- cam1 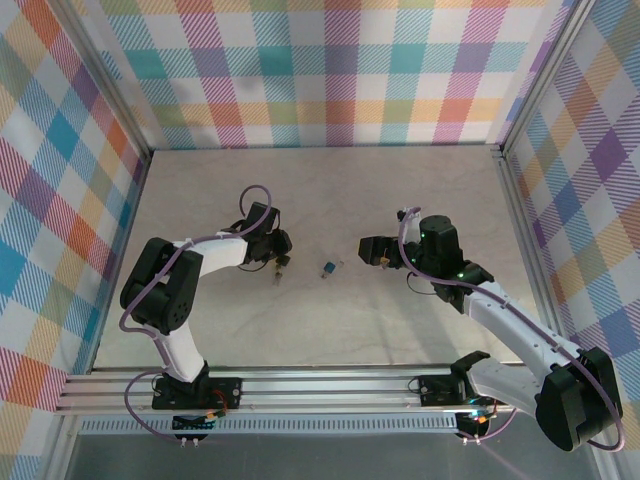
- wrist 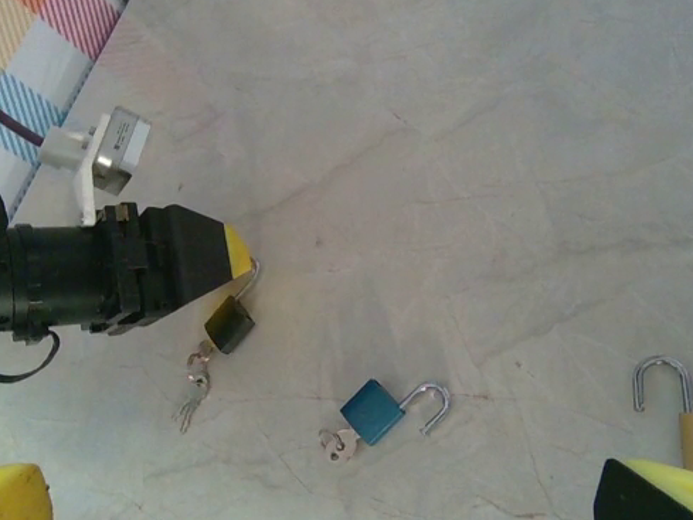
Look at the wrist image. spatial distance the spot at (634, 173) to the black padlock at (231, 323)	24.3 centimeters
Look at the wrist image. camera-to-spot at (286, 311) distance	35.6 centimeters
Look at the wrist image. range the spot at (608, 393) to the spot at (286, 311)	19.1 centimeters
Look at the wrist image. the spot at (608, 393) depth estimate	23.9 centimeters
